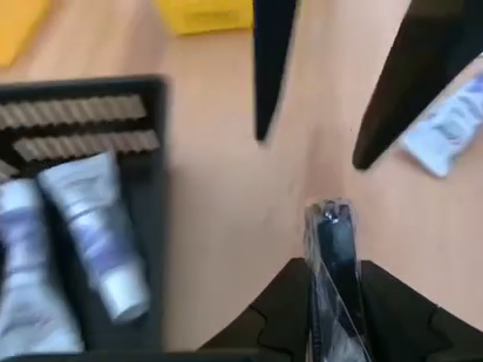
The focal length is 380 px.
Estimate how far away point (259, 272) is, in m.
0.201
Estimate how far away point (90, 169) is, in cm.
21.0
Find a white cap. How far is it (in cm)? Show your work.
Pixel: (122, 286)
Opposite edges: (114, 270), (135, 318)
Size in pixels = √((135 - 114)² + (318 - 270)²) = 52 px
Actual size ≈ 2.4 cm
Distance from the camera = focal length · actual size / size in pixels = 380 · 2.4 / 52 = 17.5 cm
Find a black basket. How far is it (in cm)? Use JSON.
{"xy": [5, 130], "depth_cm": 20.0}
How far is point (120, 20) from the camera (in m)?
0.281
